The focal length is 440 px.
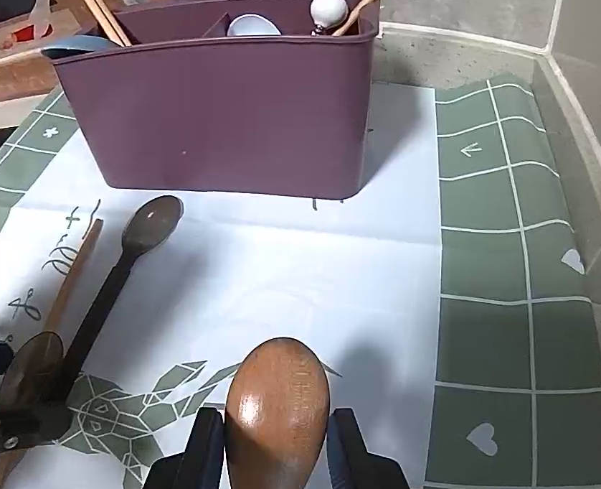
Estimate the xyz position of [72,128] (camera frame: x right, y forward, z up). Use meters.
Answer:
(-0.199, 0.348, 0.109)

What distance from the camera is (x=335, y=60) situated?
0.653ft

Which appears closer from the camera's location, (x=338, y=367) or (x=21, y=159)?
(x=338, y=367)

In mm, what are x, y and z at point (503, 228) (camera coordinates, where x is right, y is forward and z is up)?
(116, 235, 12)

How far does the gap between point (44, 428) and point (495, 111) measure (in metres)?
0.338

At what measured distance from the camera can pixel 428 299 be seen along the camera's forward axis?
0.216 m

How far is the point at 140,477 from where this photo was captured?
0.163 m

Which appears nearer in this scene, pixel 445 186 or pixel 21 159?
pixel 445 186

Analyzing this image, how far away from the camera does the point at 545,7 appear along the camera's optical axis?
0.278m

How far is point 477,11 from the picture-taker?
0.301 m

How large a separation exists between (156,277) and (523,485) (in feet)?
0.691

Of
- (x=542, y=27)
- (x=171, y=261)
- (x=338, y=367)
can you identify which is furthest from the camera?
(x=542, y=27)

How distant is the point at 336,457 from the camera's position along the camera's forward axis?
0.099m

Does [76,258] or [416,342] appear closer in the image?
[416,342]

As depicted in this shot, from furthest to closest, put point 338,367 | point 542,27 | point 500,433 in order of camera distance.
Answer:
1. point 542,27
2. point 338,367
3. point 500,433

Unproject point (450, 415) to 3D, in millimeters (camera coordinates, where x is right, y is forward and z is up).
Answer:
(67, 175, -72)

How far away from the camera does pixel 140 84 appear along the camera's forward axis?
0.727ft

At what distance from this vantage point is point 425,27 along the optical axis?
0.324 metres

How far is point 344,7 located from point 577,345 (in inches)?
8.58

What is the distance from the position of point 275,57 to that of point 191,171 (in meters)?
0.098

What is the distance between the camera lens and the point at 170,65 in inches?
8.29

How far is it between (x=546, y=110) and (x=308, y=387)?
0.283 m

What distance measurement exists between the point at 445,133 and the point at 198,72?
185mm
